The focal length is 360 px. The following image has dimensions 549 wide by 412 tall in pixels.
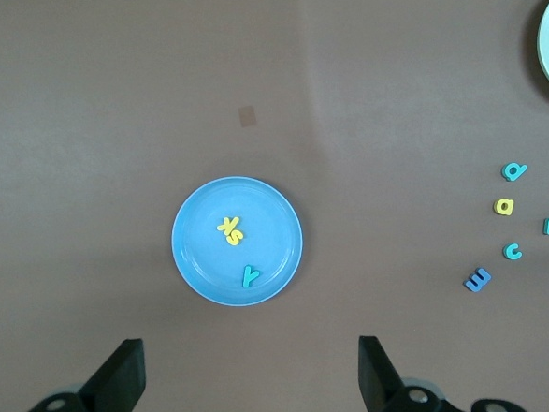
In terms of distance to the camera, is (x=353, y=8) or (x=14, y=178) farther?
(x=14, y=178)

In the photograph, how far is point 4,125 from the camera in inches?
22.21

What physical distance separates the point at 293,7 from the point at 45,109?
411 mm

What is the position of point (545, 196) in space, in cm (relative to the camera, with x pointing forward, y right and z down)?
(55.1, 41.7, -1.5)

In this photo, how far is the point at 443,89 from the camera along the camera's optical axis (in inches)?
21.34

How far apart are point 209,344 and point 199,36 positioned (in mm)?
482

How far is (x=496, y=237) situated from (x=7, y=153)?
0.78 meters

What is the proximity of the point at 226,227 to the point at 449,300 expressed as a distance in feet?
1.21

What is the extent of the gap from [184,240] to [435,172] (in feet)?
1.31

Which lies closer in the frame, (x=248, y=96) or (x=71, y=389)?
(x=248, y=96)

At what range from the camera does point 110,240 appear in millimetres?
576

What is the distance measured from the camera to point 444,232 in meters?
0.56

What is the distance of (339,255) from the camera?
568 millimetres

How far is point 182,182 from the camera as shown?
1.852 ft

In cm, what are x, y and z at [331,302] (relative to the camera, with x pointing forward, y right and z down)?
(57.5, 9.1, 15.4)

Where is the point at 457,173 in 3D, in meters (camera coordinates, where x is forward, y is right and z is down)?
(0.552, 0.281, -0.049)

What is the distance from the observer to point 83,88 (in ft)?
1.82

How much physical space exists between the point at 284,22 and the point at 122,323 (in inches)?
21.11

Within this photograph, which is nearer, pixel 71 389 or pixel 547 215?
pixel 547 215

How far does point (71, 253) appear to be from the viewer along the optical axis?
22.81 inches

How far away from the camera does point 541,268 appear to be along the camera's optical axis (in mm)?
561
